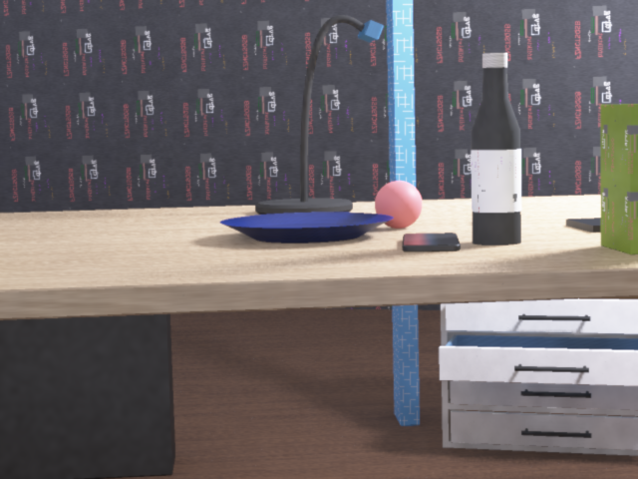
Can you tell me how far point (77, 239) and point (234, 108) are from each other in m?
3.407

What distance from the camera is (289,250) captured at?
1.480 metres

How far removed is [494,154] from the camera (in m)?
1.469

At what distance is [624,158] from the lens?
4.472 ft

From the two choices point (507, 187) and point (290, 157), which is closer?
point (507, 187)

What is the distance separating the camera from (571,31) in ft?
15.406

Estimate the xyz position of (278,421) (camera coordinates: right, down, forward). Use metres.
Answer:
(-0.106, 0.479, 3.226)

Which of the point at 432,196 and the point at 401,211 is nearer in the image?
the point at 401,211

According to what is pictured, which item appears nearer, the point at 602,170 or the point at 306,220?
the point at 602,170

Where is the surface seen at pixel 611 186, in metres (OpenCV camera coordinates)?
(0.336, -0.061, 1.407)

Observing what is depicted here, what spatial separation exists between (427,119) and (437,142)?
99 mm

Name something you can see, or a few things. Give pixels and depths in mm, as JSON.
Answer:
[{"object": "phone", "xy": [431, 242], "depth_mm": 1453}, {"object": "plate", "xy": [306, 222], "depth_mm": 1718}]

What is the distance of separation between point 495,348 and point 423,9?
240.8cm

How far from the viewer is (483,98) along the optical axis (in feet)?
4.872

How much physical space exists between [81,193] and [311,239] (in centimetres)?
385.6

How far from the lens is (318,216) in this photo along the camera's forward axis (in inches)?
68.12

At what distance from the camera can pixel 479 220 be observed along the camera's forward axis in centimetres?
148.7

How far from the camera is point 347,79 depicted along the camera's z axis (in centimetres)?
492.9
